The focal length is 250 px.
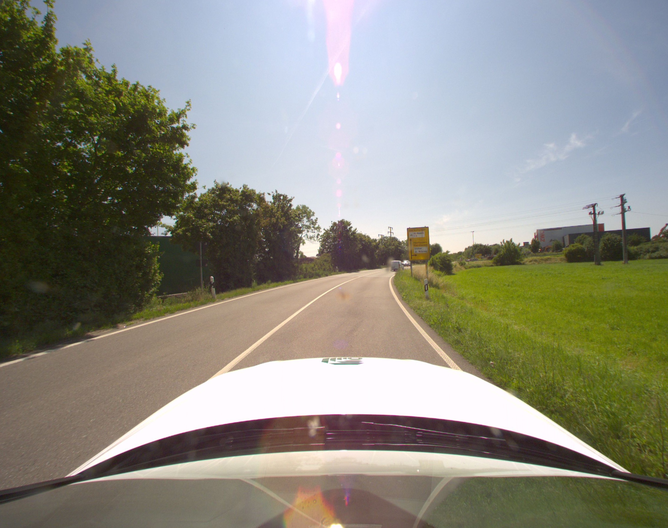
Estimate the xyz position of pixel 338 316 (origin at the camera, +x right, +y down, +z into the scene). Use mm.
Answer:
(-1, 1562, 7391)

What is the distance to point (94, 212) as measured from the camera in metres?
7.56

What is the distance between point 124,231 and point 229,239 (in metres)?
6.68

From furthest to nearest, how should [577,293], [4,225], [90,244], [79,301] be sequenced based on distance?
[577,293], [90,244], [79,301], [4,225]

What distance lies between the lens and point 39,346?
15.1 feet

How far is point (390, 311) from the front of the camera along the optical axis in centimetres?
805

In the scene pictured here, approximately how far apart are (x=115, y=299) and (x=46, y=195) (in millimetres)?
3155

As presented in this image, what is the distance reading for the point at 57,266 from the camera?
6.57m

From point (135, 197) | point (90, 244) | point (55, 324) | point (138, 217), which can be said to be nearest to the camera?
point (55, 324)

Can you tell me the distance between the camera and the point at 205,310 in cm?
827

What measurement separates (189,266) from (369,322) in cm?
2766

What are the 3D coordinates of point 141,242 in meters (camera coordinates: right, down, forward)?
(-7.21, -0.73, 9.13)

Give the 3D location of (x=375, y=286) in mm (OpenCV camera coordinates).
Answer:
(2416, 1562, 16560)

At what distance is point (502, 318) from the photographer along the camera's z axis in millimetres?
9209

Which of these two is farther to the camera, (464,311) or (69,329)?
(464,311)

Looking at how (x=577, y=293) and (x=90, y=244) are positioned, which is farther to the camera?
(x=577, y=293)

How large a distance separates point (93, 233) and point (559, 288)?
26746 mm

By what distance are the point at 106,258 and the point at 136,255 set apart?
122 cm

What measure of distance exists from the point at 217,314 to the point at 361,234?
4662 centimetres

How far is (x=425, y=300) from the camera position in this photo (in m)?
9.20

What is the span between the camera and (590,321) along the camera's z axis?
975cm

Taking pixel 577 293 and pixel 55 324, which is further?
pixel 577 293

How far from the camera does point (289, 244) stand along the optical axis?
80.0ft
